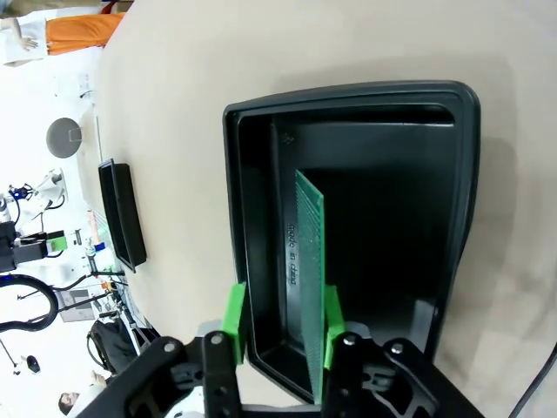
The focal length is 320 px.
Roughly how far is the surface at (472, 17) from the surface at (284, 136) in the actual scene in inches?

4.9

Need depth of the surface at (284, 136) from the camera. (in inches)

7.2

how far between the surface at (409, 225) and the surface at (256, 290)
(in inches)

4.5

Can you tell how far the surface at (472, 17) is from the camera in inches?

3.5

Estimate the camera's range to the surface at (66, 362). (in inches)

89.5

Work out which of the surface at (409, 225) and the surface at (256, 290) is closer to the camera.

surface at (409, 225)

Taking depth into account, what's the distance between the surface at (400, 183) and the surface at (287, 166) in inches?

2.9

